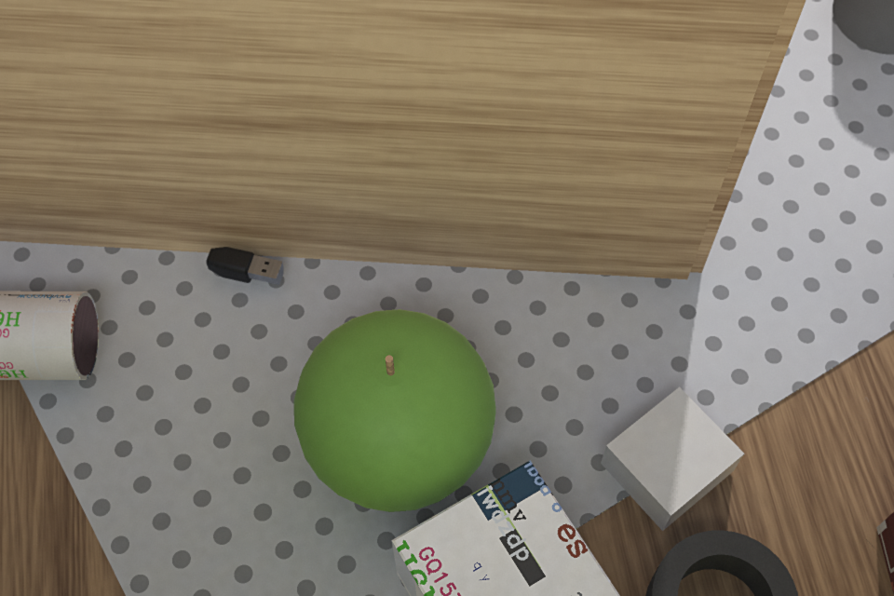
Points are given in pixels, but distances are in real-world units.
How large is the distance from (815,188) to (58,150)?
0.298 meters

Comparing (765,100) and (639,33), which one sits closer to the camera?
(639,33)

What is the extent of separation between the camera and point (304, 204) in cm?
44.0

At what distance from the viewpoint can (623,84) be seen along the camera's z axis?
14.38 inches

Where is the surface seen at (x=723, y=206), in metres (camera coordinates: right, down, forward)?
(0.100, -0.033, 0.429)

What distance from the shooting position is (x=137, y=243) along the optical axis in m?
0.475

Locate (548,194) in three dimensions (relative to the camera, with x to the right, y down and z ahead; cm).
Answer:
(3.6, -3.7, 42.3)

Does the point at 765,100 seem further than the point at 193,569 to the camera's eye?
No

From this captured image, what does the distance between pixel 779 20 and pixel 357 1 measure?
12.0 cm

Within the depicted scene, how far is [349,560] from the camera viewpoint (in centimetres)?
42.0

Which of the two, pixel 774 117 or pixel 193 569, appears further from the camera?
pixel 774 117

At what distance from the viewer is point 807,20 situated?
1.744 ft

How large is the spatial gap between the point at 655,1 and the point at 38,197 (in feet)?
0.809

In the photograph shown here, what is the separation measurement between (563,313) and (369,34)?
156 millimetres

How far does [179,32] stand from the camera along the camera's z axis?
358mm

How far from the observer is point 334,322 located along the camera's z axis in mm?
463

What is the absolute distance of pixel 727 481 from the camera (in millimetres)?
434

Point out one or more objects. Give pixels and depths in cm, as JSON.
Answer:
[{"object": "plug", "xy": [244, 265], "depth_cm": 46.3}]
